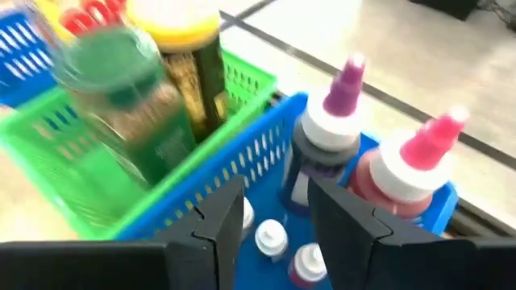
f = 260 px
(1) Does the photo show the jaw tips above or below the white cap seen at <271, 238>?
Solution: The jaw tips appear above the white cap seen at <271, 238> in the photo.
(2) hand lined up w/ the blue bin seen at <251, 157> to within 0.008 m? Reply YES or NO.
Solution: NO.
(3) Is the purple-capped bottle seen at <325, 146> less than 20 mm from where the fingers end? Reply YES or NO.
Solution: NO.
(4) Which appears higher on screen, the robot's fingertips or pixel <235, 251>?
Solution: The robot's fingertips are higher in the photo.
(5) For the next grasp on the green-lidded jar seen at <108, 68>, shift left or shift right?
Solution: In the photo, the green-lidded jar seen at <108, 68> is found to the left of the gripper.
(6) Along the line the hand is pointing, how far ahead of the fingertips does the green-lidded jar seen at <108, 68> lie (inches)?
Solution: In the gripper's forward direction, the gap from the tips to the green-lidded jar seen at <108, 68> measures 0.7 in.
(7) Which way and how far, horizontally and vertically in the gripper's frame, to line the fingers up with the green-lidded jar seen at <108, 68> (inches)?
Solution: The sideways and vertical offset from the gripper's axis to the green-lidded jar seen at <108, 68> is 2.9 in to the left and 1.8 in up.
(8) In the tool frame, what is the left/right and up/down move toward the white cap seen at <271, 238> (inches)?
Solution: The sideways and vertical offset from the gripper's axis to the white cap seen at <271, 238> is 0.1 in to the left and 1.7 in down.
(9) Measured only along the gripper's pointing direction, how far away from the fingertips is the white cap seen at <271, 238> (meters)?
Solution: The approach-axis offset between the TCP and the white cap seen at <271, 238> is 0.019 m.
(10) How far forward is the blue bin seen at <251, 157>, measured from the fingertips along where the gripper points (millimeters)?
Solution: Only counting the approach direction, the blue bin seen at <251, 157> is forward of the fingertip plane by 67 mm.
